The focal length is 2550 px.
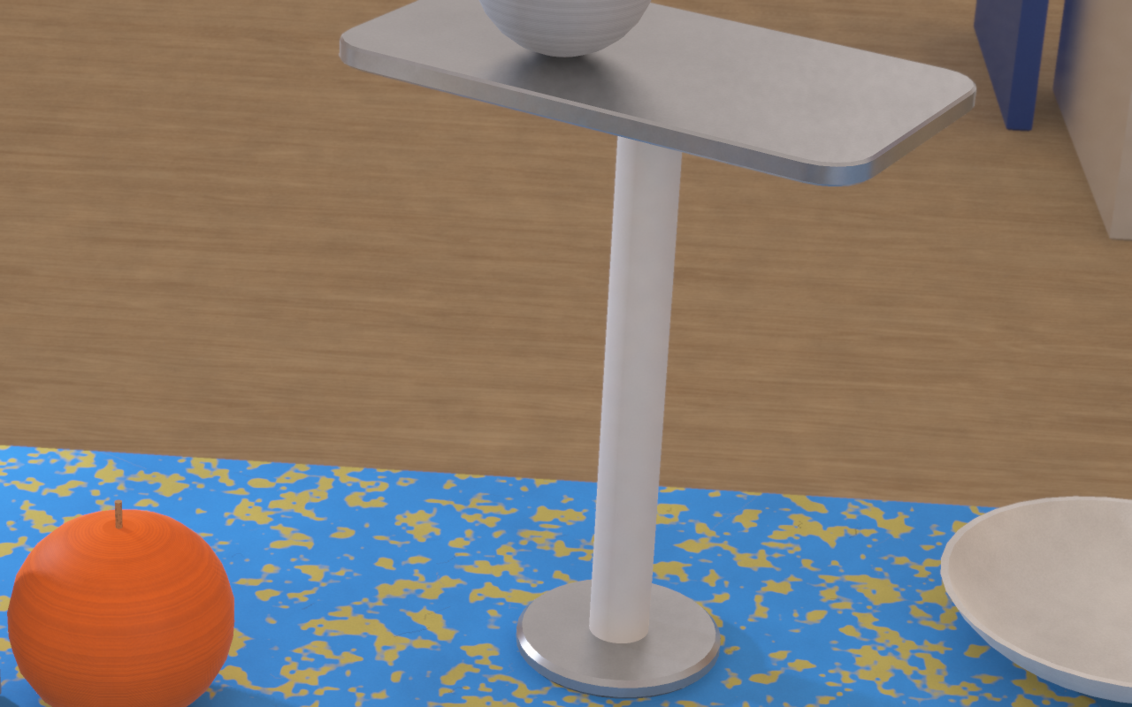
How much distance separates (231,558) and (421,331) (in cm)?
191.1

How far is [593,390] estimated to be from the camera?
9.214 ft

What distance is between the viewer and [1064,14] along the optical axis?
12.232 feet

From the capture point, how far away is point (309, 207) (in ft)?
10.665

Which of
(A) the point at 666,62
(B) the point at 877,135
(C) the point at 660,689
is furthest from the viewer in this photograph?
(C) the point at 660,689

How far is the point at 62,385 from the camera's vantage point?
2758mm

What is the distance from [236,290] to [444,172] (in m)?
0.469

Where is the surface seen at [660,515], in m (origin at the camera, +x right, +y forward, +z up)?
(0.039, 1.066, -0.068)

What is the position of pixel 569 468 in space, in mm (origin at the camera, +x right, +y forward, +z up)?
(3, 2638, -120)

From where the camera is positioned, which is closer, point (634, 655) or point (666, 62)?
point (666, 62)

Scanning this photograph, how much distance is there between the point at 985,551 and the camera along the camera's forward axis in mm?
1013

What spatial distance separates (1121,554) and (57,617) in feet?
1.411

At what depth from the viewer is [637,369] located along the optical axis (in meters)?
0.909

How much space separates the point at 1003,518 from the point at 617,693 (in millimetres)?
190

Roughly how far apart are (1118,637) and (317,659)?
30.9cm

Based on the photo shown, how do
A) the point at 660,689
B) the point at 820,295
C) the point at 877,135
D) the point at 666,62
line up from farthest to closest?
1. the point at 820,295
2. the point at 660,689
3. the point at 666,62
4. the point at 877,135

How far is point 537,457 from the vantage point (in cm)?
265.8

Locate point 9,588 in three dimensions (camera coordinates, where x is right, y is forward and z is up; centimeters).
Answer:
(-21.6, 98.9, -9.1)

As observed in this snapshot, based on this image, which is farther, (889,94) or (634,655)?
(634,655)

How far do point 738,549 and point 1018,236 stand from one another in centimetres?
229.8

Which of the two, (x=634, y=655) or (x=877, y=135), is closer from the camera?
(x=877, y=135)

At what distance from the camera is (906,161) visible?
11.487 feet

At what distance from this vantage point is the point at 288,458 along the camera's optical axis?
8.630 feet
